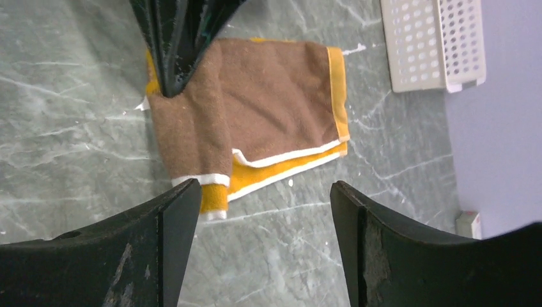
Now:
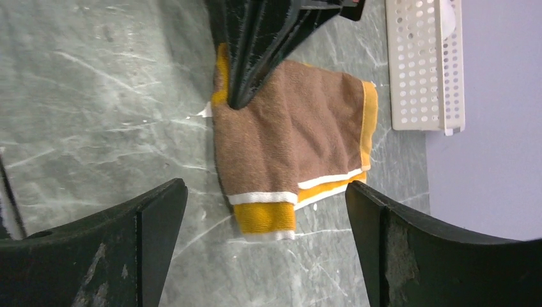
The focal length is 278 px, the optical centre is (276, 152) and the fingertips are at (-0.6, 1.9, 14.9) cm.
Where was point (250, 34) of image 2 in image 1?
[155, 23]
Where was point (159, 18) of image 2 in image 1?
[77, 22]
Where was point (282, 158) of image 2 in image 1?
[213, 140]
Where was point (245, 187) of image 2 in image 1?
[177, 171]
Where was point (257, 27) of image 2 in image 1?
[158, 14]
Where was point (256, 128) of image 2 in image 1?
[191, 114]
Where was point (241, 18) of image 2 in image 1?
[144, 7]
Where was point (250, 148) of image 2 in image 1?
[183, 134]
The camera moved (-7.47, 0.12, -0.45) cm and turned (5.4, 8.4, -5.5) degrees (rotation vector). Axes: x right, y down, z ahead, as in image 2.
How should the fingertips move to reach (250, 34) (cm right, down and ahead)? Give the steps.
In image 1: (155, 23)
Lens distortion: small
With the camera's turn undone = (155, 23) rotated by (-5.4, -8.4, 5.5) degrees = (122, 32)
Disparity in x = 122 - 250 = -128 px
Pixels from centre = 122 - 276 = -154 px
Depth = (focal length × move right - pixels from centre × move ahead) / disparity = (278 × (-7.47) - (-154) × (-0.45)) / (-128) = (-2076.66 - 69.3) / (-128) = -2145.96 / (-128) = 16.8 cm
Right of the camera = (x - centre x) × depth / focal length = (250 - 276) × 16.8 / 278 = -1.6 cm
Down from the camera = (y - centre y) × depth / focal length = (34 - 152) × 16.8 / 278 = -7.1 cm
Offset = (right, down, depth) - fingertips = (-1.6, -7.1, 16.8) - (-0.6, 1.9, 14.9) = (-1.0, -9.0, 1.9) cm
Would closing now pinch that exact spot? no
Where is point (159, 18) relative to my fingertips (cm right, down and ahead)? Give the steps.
In image 1: (77, 22)
Lens distortion: small
With the camera's turn undone = (77, 22) rotated by (-5.4, -8.4, 5.5) degrees = (33, 18)
Disparity in x = 33 - 159 = -126 px
Pixels from centre = 33 - 276 = -243 px
Depth = (focal length × move right - pixels from centre × move ahead) / disparity = (278 × (-7.47) - (-243) × (-0.45)) / (-126) = (-2076.66 - 109.35) / (-126) = -2186.01 / (-126) = 17.3 cm
Right of the camera = (x - centre x) × depth / focal length = (159 - 276) × 17.3 / 278 = -7.3 cm
Down from the camera = (y - centre y) × depth / focal length = (18 - 152) × 17.3 / 278 = -8.3 cm
Offset = (right, down, depth) - fingertips = (-7.3, -8.3, 17.3) - (-0.6, 1.9, 14.9) = (-6.7, -10.2, 2.4) cm
Would closing now pinch that exact spot? no
